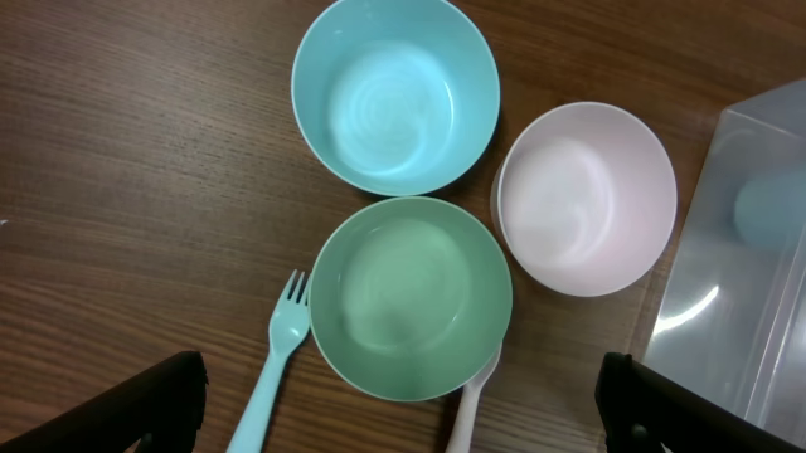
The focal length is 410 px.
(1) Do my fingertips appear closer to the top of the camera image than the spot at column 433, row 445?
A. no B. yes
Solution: B
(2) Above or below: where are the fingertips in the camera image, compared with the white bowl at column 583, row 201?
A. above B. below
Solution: B
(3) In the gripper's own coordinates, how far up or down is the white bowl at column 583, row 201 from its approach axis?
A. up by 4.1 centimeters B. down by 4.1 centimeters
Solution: B
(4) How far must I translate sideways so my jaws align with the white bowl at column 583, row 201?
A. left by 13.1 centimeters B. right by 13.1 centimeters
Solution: B
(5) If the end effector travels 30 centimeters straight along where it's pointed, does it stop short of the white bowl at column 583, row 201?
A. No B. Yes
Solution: A
